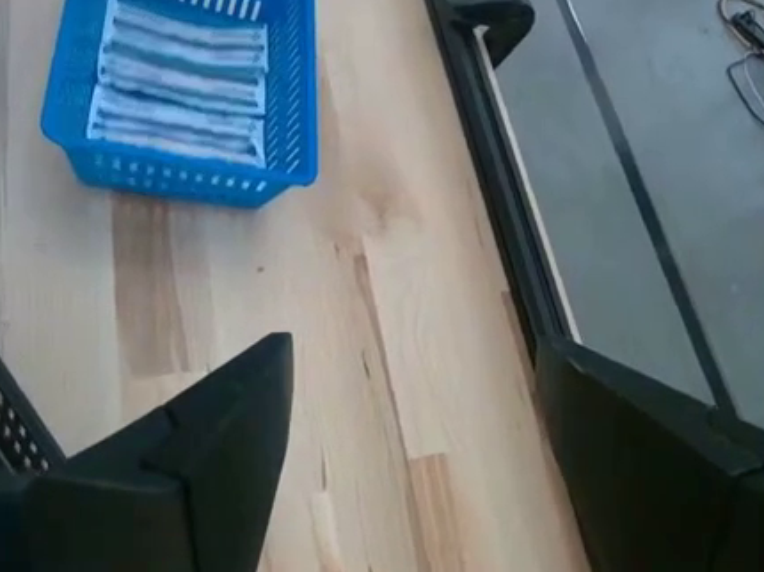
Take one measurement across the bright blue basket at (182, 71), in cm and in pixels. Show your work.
Physical size ≈ 11.8 cm
Opposite edges: (50, 71), (315, 71)
Apparent size = 315 - 50 = 265 px
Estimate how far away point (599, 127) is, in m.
1.886
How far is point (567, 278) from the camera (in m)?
1.567
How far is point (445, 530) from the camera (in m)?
0.283
